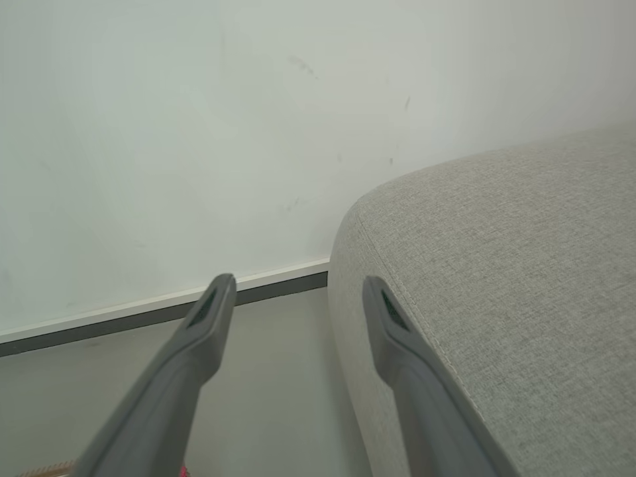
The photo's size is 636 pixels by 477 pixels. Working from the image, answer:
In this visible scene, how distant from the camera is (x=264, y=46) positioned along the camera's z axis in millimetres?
467

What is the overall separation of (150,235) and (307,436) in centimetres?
44.1

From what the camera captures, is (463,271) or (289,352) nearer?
(463,271)

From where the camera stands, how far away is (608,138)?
0.953 feet

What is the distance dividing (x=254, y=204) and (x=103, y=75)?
288mm

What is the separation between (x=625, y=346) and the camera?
0.472 feet

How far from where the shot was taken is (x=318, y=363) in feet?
1.852

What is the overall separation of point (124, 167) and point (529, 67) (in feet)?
2.229

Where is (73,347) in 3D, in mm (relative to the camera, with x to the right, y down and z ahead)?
(-532, 236, 651)

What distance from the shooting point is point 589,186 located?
0.234m

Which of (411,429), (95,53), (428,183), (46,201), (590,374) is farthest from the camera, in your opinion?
(46,201)

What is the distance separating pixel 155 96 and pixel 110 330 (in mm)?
505

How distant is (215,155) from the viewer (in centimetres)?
53.3

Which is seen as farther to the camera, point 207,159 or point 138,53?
point 207,159

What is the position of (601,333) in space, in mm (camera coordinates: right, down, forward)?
(136, 45, 152)

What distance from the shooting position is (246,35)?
45.6 centimetres

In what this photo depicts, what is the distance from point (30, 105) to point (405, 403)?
61.9cm

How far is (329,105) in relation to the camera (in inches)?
20.65

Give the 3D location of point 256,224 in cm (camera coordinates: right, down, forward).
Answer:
(-11.8, -2.7, 61.2)

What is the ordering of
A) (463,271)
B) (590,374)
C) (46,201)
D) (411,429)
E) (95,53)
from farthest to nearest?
1. (46,201)
2. (95,53)
3. (463,271)
4. (590,374)
5. (411,429)

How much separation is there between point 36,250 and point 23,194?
0.371 feet

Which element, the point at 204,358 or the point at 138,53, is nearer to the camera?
the point at 204,358

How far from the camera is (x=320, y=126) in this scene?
540 mm
